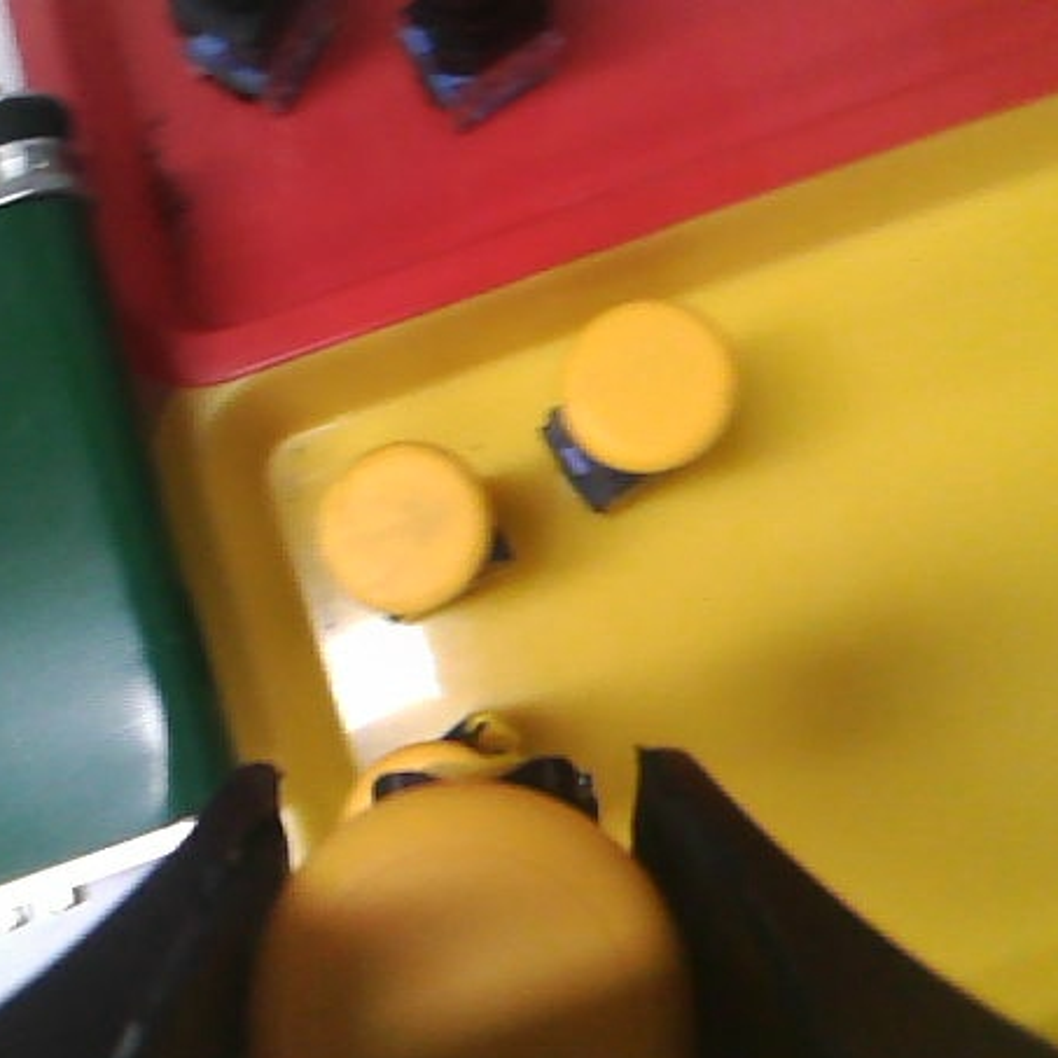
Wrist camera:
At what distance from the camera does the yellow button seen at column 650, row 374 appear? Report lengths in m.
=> 0.251
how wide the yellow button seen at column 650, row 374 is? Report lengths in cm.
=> 3.7
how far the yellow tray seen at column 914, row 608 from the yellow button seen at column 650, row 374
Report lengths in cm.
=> 11.8
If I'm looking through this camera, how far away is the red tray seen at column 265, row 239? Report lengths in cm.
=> 33.7
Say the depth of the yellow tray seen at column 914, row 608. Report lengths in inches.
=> 12.4
